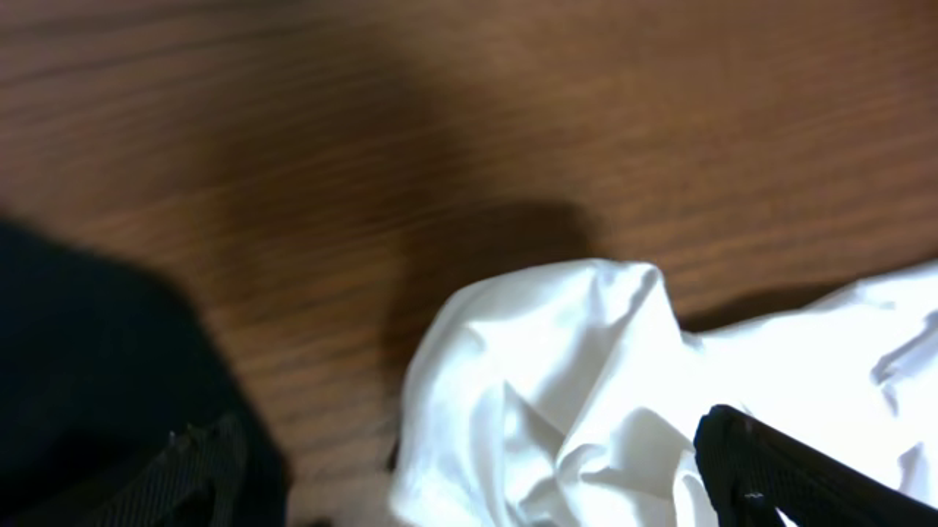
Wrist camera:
One statement says the black garment seen at (115, 378) is right of the image centre; another says it is left. Which should be rejected, the first or the second?
the first
If the camera rolled a half turn around its lens axis, which side of the image would the black garment seen at (115, 378) be on, right or left?
right
